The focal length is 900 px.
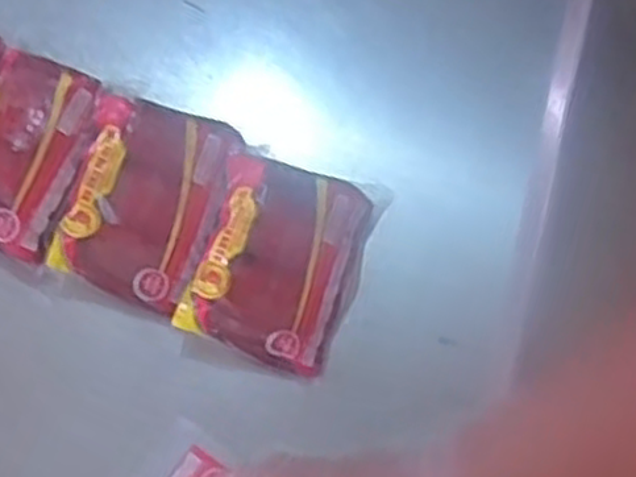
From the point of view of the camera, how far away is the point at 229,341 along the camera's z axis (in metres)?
0.589

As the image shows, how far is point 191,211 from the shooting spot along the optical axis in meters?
0.608

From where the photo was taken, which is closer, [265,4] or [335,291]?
[335,291]

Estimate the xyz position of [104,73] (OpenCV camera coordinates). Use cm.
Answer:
(-15.8, -12.3, 66.9)

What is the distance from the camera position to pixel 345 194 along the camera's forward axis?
60.2 cm

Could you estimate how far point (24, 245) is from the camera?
1.985 ft

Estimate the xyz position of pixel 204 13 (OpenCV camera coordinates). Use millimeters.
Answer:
(-84, -167, 672)

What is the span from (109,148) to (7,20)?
0.156 metres

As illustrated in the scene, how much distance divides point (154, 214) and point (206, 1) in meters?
0.178

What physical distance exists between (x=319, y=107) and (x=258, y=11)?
8.4 centimetres

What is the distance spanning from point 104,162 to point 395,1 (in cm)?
24.3

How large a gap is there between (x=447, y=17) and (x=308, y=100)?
119mm

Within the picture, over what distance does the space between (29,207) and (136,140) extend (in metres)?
0.086

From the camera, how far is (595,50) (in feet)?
5.126

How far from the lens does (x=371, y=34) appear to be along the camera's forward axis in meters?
0.665

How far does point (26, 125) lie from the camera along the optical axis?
604 mm

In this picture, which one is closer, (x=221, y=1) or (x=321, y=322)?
(x=321, y=322)

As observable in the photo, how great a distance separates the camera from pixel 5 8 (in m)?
0.676

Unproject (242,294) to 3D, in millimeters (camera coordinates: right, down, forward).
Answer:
(-49, 36, 583)

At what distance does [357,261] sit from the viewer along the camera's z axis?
2.012 feet

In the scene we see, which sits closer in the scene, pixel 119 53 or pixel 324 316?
pixel 324 316
